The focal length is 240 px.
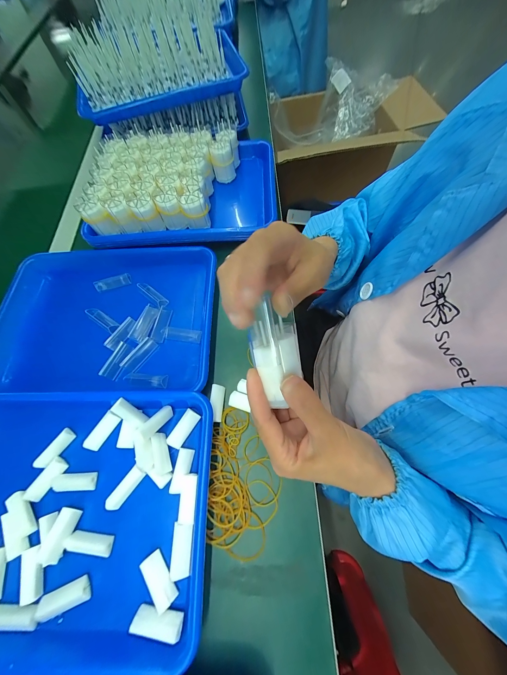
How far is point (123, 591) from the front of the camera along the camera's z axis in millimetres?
247

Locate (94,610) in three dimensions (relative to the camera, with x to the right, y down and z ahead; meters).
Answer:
(-0.159, 0.274, 0.242)

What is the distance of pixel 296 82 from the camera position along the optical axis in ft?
3.472

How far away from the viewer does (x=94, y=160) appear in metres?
0.418

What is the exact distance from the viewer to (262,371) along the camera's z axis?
0.610 feet

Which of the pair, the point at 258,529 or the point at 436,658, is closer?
the point at 258,529

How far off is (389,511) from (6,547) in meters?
0.388

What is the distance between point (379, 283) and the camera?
0.260 m

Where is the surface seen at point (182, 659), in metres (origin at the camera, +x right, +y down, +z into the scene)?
(-0.063, 0.286, 0.213)

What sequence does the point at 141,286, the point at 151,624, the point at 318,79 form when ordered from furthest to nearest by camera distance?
the point at 318,79 > the point at 141,286 > the point at 151,624

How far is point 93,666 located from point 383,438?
1.100ft

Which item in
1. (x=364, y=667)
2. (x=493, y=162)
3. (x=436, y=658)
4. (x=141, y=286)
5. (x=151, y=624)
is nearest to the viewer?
(x=493, y=162)

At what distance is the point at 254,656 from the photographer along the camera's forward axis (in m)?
0.228

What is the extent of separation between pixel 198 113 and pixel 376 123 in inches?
31.43

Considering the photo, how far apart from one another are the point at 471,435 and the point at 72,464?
40.6cm

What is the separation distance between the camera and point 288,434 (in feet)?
0.724

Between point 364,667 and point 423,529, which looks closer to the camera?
point 423,529

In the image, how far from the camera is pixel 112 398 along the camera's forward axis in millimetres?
303

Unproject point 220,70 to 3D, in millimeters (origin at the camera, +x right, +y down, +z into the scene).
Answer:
(-63, -514, 463)

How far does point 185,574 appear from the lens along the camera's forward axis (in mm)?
243

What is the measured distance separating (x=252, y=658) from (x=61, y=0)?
7.418 ft

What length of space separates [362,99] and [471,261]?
111.5 centimetres

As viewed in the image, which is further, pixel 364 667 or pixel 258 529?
pixel 364 667
